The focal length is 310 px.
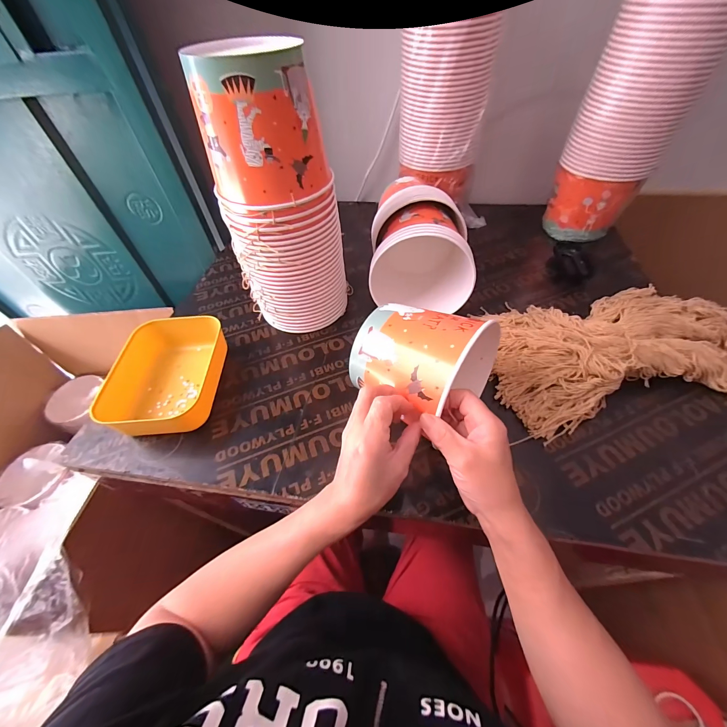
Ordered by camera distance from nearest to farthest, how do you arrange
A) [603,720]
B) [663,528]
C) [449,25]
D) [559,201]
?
[603,720] < [663,528] < [449,25] < [559,201]

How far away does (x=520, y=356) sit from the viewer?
1.476ft

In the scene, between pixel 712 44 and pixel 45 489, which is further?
pixel 45 489

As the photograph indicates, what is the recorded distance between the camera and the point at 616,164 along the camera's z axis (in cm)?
55.1

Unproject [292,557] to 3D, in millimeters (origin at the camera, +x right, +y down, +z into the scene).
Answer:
(-69, 188, 299)

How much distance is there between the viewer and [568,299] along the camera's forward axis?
22.41 inches

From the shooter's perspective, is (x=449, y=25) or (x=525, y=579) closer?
(x=525, y=579)

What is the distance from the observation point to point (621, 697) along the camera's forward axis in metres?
0.237

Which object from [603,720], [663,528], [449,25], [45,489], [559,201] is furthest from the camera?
[45,489]

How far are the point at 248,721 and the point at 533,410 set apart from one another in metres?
0.408

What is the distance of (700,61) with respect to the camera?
17.74 inches

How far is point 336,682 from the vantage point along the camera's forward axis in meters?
0.224

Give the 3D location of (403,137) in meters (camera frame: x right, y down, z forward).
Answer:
(0.082, -0.463, 0.633)

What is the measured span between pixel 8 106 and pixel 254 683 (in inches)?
35.70

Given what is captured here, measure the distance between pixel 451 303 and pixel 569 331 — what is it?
17.2 cm

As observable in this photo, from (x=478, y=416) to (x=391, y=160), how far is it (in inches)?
29.29

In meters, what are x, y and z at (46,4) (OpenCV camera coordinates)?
(-0.462, -0.522, 0.450)

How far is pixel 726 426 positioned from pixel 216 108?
72.2 centimetres

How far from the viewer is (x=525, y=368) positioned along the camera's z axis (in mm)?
440

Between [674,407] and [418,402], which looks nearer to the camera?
[418,402]

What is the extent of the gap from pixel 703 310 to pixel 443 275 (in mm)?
374

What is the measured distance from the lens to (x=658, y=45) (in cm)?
45.2

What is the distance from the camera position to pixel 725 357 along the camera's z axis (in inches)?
16.65
